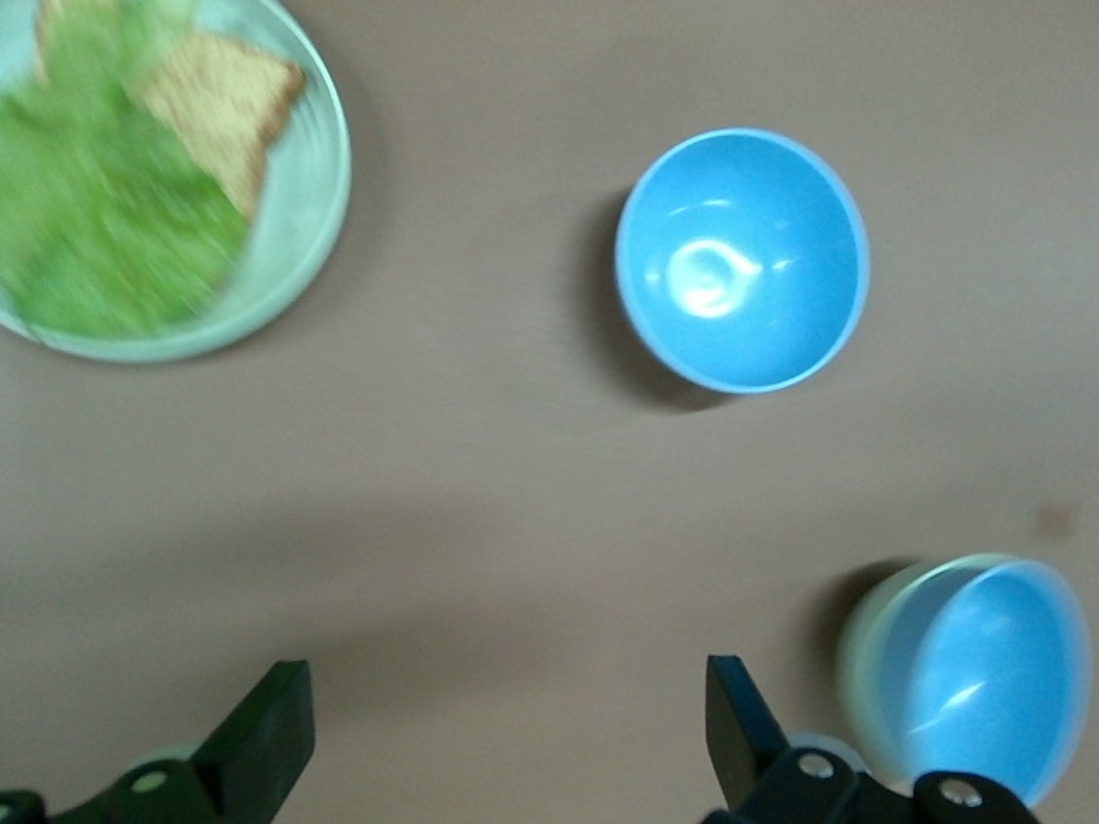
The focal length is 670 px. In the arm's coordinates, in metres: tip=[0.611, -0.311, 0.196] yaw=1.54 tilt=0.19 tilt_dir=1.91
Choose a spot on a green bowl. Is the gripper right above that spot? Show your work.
Green bowl: at (864, 661)
Spot straight below the gripper: (471, 527)
Offset right in the picture ~ 0.208 m
Offset up in the picture ~ -0.076 m
Picture right, in the arm's axes = (cos(yaw), sin(yaw)) = (cos(1.54), sin(1.54)) = (0.031, 1.000)
Picture up, in the arm's axes = (-sin(yaw), cos(yaw)) = (-1.000, 0.031)
Move = offset right * picture right + offset up * picture up = 0.208 * (0.031, 1.000) + (-0.076) * (-1.000, 0.031) = (0.082, 0.206) m
Goal = tip + move = (0.611, -0.311) + (0.082, 0.206) = (0.693, -0.105) m
Length of the move = sqrt(0.082**2 + 0.206**2) = 0.222 m
Lined up (within 0.02 m)? 0.222 >= 0.02, so no
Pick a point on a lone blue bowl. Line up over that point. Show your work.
Lone blue bowl: at (740, 260)
Spot straight below the gripper: (471, 527)
Offset right in the picture ~ 0.157 m
Offset up in the picture ~ 0.147 m
Picture right, in the arm's axes = (cos(yaw), sin(yaw)) = (cos(1.54), sin(1.54)) = (0.031, 1.000)
Picture up, in the arm's axes = (-sin(yaw), cos(yaw)) = (-1.000, 0.031)
Move = offset right * picture right + offset up * picture up = 0.157 * (0.031, 1.000) + 0.147 * (-1.000, 0.031) = (-0.142, 0.162) m
Goal = tip + move = (0.611, -0.311) + (-0.142, 0.162) = (0.469, -0.149) m
Length of the move = sqrt((-0.142)**2 + 0.162**2) = 0.215 m
Already lined up (within 0.02 m)? 0.215 >= 0.02, so no
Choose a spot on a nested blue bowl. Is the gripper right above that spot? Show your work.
Nested blue bowl: at (988, 680)
Spot straight below the gripper: (471, 527)
Offset right in the picture ~ 0.302 m
Offset up in the picture ~ -0.103 m
Picture right, in the arm's axes = (cos(yaw), sin(yaw)) = (cos(1.54), sin(1.54)) = (0.031, 1.000)
Picture up, in the arm's axes = (-sin(yaw), cos(yaw)) = (-1.000, 0.031)
Move = offset right * picture right + offset up * picture up = 0.302 * (0.031, 1.000) + (-0.103) * (-1.000, 0.031) = (0.112, 0.299) m
Goal = tip + move = (0.611, -0.311) + (0.112, 0.299) = (0.723, -0.012) m
Length of the move = sqrt(0.112**2 + 0.299**2) = 0.319 m
Lined up (within 0.02 m)? 0.319 >= 0.02, so no
